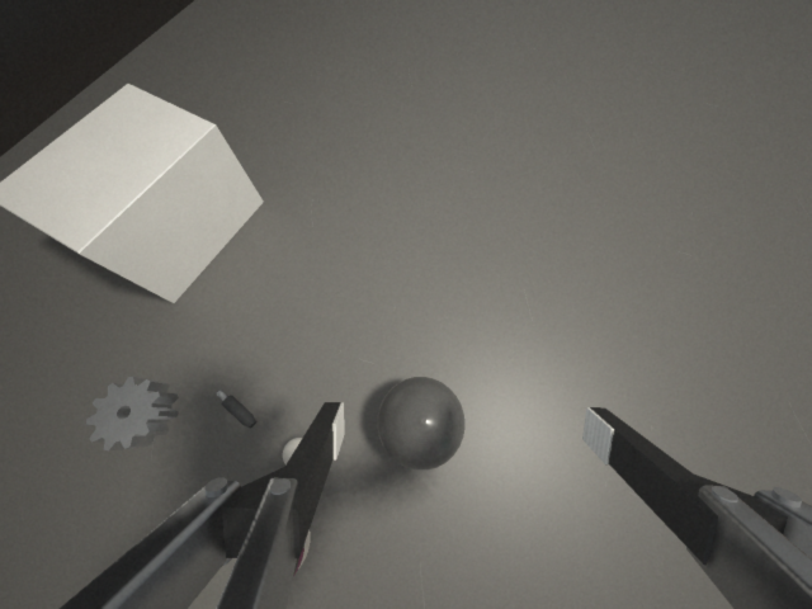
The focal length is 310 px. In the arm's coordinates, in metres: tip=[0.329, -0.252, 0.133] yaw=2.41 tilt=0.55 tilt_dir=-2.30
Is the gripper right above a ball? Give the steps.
Ball: pixel (420, 423)
Where the gripper would land: (437, 421)
Offset right in the picture ≈ -0.012 m
Offset up in the picture ≈ -0.001 m
Picture right, in the arm's axes = (cos(yaw), sin(yaw)) = (cos(2.41), sin(2.41)) = (-0.744, 0.668)
Picture up, in the arm's axes = (-sin(yaw), cos(yaw)) = (-0.668, -0.744)
Move = offset right × picture right + offset up × picture up = -0.012 × (-0.744, 0.668) + (-0.001) × (-0.668, -0.744) = (0.010, -0.007) m
Goal = tip + move = (0.329, -0.252) + (0.010, -0.007) = (0.339, -0.259) m
Distance to move = √(0.010² + (-0.007)²) = 0.012 m
Lined up (within 0.02 m)? 0.012 < 0.02, so yes
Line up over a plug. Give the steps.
Plug: pixel (236, 409)
Where the gripper would land: (437, 421)
Offset right in the picture ≈ -0.163 m
Offset up in the picture ≈ 0.006 m
Picture right, in the arm's axes = (cos(yaw), sin(yaw)) = (cos(2.41), sin(2.41)) = (-0.744, 0.668)
Picture up, in the arm's axes = (-sin(yaw), cos(yaw)) = (-0.668, -0.744)
Move = offset right × picture right + offset up × picture up = -0.163 × (-0.744, 0.668) + 0.006 × (-0.668, -0.744) = (0.117, -0.113) m
Goal = tip + move = (0.329, -0.252) + (0.117, -0.113) = (0.446, -0.365) m
Distance to move = √(0.117² + (-0.113)²) = 0.163 m
Already lined up (within 0.02 m)? 0.163 ≥ 0.02, so no
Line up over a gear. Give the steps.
Gear: pixel (141, 419)
Where the gripper would land: (437, 421)
Offset right in the picture ≈ -0.230 m
Offset up in the picture ≈ -0.003 m
Picture right, in the arm's axes = (cos(yaw), sin(yaw)) = (cos(2.41), sin(2.41)) = (-0.744, 0.668)
Picture up, in the arm's axes = (-sin(yaw), cos(yaw)) = (-0.668, -0.744)
Move = offset right × picture right + offset up × picture up = -0.230 × (-0.744, 0.668) + (-0.003) × (-0.668, -0.744) = (0.173, -0.151) m
Goal = tip + move = (0.329, -0.252) + (0.173, -0.151) = (0.502, -0.403) m
Distance to move = √(0.173² + (-0.151)²) = 0.230 m
Already lined up (within 0.02 m)? 0.230 ≥ 0.02, so no
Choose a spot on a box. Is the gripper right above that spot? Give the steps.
Box: pixel (137, 190)
Where the gripper would land: (437, 421)
Offset right in the picture ≈ -0.225 m
Offset up in the picture ≈ 0.155 m
Picture right, in the arm's axes = (cos(yaw), sin(yaw)) = (cos(2.41), sin(2.41)) = (-0.744, 0.668)
Picture up, in the arm's axes = (-sin(yaw), cos(yaw)) = (-0.668, -0.744)
Move = offset right × picture right + offset up × picture up = -0.225 × (-0.744, 0.668) + 0.155 × (-0.668, -0.744) = (0.064, -0.266) m
Goal = tip + move = (0.329, -0.252) + (0.064, -0.266) = (0.393, -0.518) m
Distance to move = √(0.064² + (-0.266)²) = 0.274 m
Lined up (within 0.02 m)? 0.274 ≥ 0.02, so no
